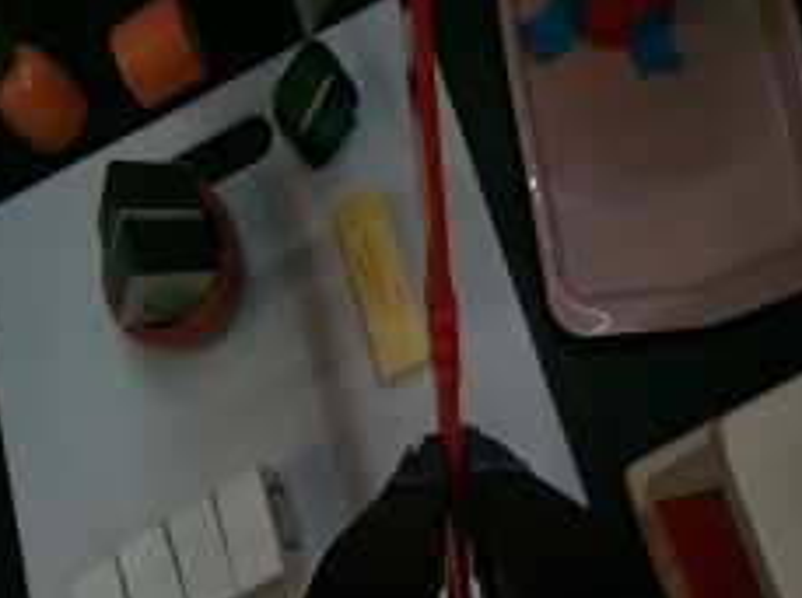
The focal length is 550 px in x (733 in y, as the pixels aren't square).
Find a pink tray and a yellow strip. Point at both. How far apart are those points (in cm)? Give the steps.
Pink tray: at (705, 194), depth ≈ 27.9 cm
Yellow strip: at (397, 333), depth ≈ 27.1 cm
Difference across the image ≈ 16.6 cm
Depth difference = 27.9 - 27.1 = 0.8 cm
Distance = √(difference across the image² + depth difference²) = √(16.6² + 0.8²) = 16.6 cm
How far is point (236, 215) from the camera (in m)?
0.30
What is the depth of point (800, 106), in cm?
27.6
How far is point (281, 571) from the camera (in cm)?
23.7
